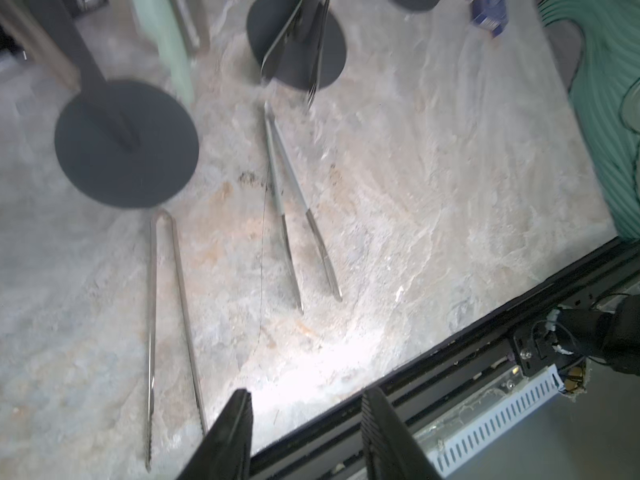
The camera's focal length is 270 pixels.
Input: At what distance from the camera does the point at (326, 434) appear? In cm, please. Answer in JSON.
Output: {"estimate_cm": 32.3}
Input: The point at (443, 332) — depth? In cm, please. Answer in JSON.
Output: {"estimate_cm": 39.8}
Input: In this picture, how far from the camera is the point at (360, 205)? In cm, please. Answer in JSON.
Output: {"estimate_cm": 37.9}
